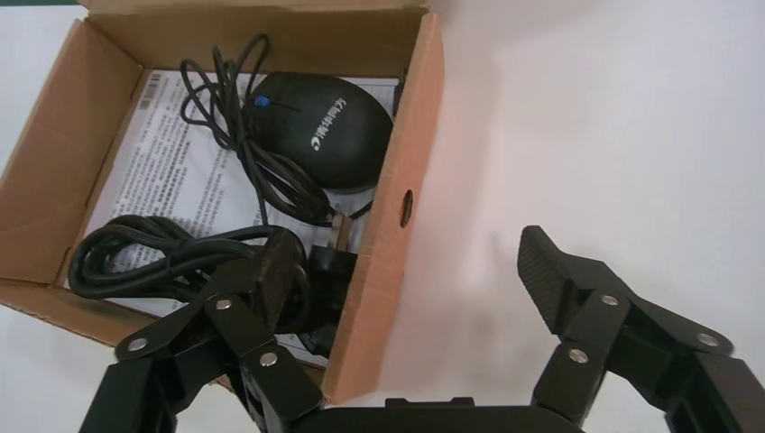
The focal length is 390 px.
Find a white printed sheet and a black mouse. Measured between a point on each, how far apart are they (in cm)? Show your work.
White printed sheet: pixel (161, 136), depth ≈ 27.5 cm
Black mouse: pixel (329, 131), depth ≈ 19.9 cm
Gap in the image plane ≈ 13.0 cm
Depth gap = 27.5 - 19.9 = 7.6 cm
Distance = sqrt(gap in the image plane^2 + depth gap^2) = sqrt(13.0^2 + 7.6^2) = 15.1 cm
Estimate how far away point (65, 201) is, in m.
0.26
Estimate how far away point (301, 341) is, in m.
0.20
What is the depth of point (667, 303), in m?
0.17
